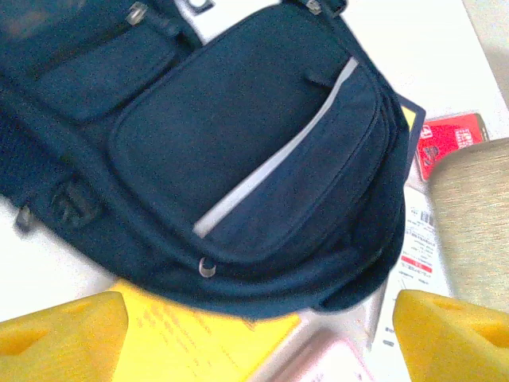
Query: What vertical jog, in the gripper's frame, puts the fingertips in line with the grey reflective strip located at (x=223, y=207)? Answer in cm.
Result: 3.8 down
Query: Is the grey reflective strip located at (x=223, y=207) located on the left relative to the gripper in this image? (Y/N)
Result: Y
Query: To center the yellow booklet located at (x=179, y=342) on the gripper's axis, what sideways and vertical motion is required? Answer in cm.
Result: 6.6 left, 15.6 down
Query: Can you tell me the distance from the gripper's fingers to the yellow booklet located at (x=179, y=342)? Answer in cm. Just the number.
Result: 20.2
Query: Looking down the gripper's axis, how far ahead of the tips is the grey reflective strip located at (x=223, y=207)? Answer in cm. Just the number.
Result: 13.1
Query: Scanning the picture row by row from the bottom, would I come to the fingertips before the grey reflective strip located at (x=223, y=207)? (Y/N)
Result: Y
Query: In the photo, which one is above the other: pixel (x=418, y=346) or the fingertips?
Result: the fingertips
